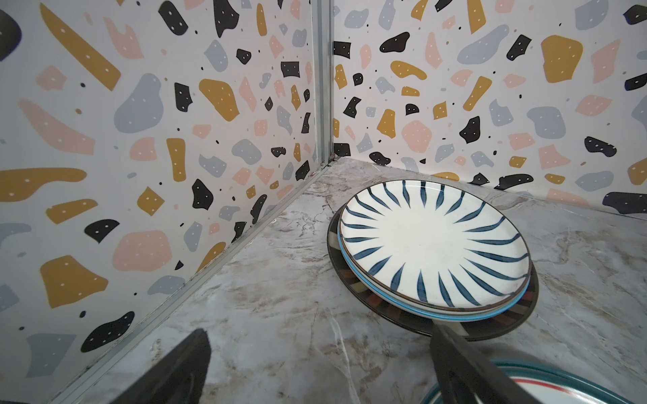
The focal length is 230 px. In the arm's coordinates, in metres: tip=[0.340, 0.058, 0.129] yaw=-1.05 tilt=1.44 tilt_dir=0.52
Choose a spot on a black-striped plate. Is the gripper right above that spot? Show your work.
Black-striped plate: pixel (434, 245)
Going straight down, the gripper lands: below the picture
Gap right in the picture ≈ 0.135 m
Gap up in the picture ≈ 0.149 m
Picture right, in the arm's axes = (cos(yaw), sin(yaw)) = (cos(-1.05), sin(-1.05)) = (0.498, -0.867)
Picture up, in the arm's axes = (-sin(yaw), cos(yaw)) = (0.867, 0.498)
Move = gap right · picture right + gap up · picture up = 0.135 · (0.498, -0.867) + 0.149 · (0.867, 0.498) = (0.196, -0.043) m
Target = tip + move = (0.340, 0.058) + (0.196, -0.043) = (0.536, 0.015) m
Length of the move = √(0.196² + (-0.043)²) = 0.201 m
Lined up (within 0.02 m)? 0.201 ≥ 0.02, so no
